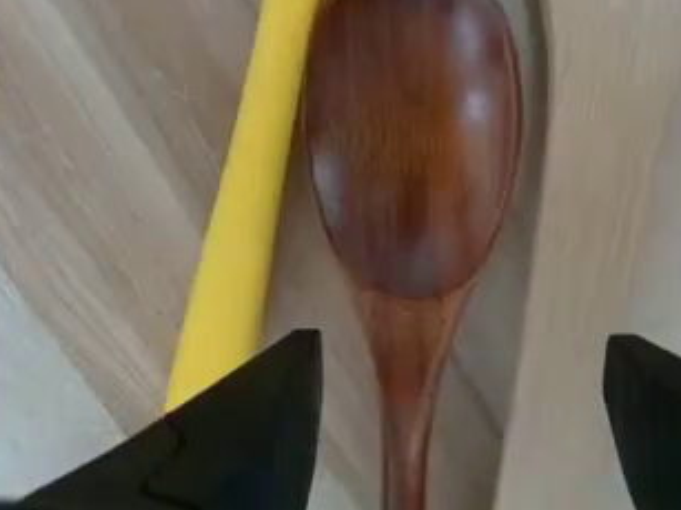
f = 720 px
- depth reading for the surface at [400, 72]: 12.6 centimetres.
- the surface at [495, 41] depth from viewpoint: 12.5 centimetres.
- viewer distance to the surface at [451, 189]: 13.2 centimetres.
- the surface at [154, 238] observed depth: 15.9 centimetres.
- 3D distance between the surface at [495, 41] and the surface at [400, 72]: 1.8 centimetres.
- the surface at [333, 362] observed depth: 16.5 centimetres.
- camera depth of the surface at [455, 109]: 12.7 centimetres.
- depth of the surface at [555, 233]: 13.8 centimetres.
